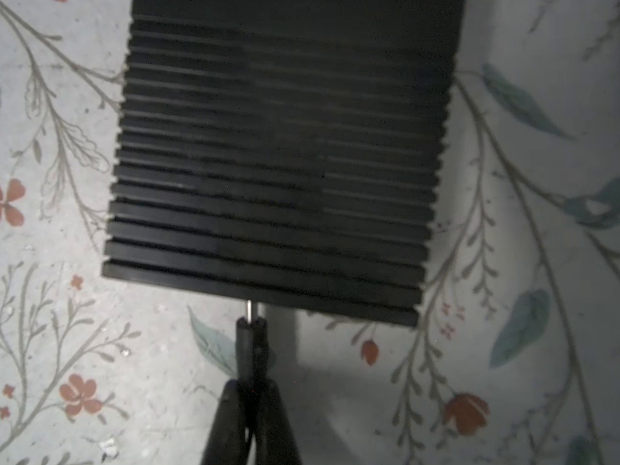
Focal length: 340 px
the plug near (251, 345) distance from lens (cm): 8.9
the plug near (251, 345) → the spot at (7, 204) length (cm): 8.0
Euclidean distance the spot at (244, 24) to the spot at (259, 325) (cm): 7.0
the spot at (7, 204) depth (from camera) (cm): 8.7
